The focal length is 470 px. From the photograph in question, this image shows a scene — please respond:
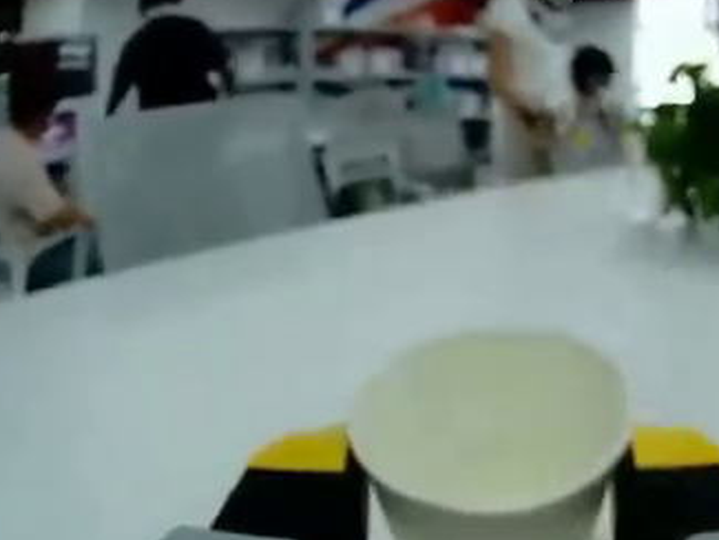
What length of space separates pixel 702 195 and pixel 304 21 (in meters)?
5.165

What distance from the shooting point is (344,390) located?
40.7 cm

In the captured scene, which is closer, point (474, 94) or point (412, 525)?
point (412, 525)

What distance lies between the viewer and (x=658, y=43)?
4420 millimetres

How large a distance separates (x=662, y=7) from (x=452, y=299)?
19.677 feet

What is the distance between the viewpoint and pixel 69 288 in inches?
27.34

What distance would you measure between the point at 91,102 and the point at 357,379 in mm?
2694

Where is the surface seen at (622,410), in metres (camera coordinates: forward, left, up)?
(0.084, -0.053, -0.031)

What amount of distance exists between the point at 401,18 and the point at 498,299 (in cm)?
574.0

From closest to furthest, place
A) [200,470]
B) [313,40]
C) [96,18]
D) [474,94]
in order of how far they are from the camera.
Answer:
1. [200,470]
2. [96,18]
3. [313,40]
4. [474,94]

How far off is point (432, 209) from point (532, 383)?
2.956 feet

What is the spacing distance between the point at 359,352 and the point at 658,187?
59.7 centimetres

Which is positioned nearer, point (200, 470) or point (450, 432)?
point (450, 432)

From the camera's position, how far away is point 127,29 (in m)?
3.924

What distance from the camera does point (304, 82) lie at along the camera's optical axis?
4979 millimetres

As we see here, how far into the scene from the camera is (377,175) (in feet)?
9.142

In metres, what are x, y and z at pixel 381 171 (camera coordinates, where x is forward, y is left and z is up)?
(2.781, -0.126, 0.585)

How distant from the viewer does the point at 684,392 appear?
320 mm

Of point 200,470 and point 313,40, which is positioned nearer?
point 200,470

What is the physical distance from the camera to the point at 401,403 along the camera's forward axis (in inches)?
4.12

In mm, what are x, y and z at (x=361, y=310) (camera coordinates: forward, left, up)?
(554, -2, -48)

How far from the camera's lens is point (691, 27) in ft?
13.097

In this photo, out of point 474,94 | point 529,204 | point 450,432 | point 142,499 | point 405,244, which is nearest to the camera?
point 450,432
